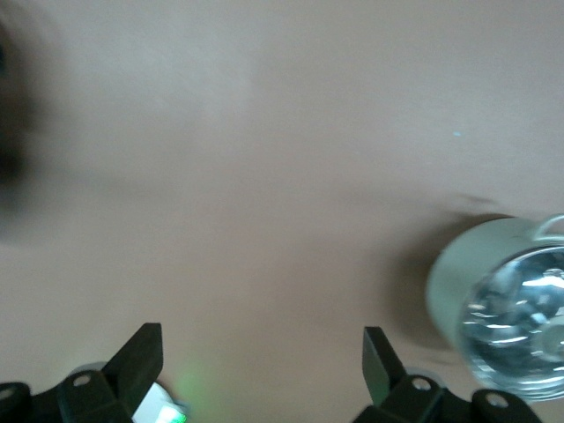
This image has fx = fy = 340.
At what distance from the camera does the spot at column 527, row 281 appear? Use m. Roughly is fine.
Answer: Its depth is about 0.51 metres.
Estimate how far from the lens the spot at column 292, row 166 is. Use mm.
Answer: That's 560 millimetres.
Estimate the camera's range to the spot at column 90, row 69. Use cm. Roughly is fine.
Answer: The depth is 53 centimetres.
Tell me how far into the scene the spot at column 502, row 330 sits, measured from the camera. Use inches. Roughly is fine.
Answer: The depth is 20 inches.
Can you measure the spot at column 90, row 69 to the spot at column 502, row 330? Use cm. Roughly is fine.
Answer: The distance is about 75 centimetres.
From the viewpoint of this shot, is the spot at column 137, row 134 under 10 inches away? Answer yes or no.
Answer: no
